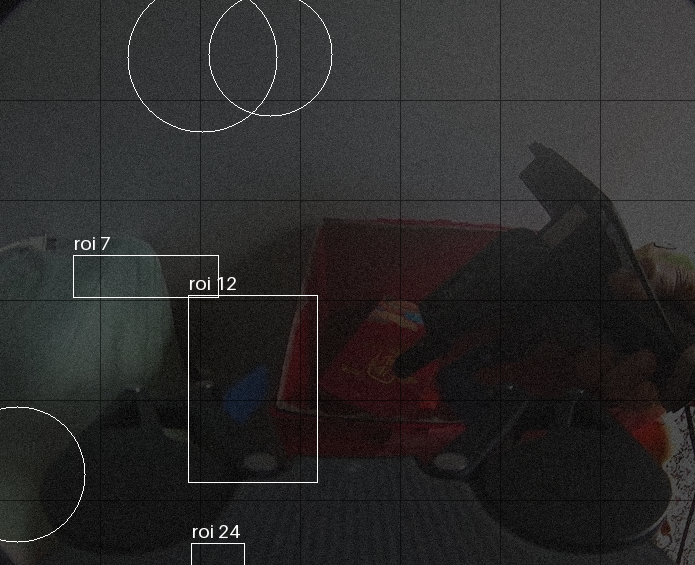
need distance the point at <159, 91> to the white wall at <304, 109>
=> 13.4 centimetres
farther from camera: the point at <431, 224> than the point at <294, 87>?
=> Yep
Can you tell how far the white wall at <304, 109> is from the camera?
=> 23.0 centimetres
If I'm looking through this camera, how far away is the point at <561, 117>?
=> 23.1 centimetres
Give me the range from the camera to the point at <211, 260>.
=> 31.5 centimetres
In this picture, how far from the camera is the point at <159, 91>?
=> 20.3 centimetres
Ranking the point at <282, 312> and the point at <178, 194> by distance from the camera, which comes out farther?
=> The point at <282, 312>
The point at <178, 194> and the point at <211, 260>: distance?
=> 8.0 centimetres
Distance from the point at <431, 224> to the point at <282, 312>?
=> 19.1 centimetres
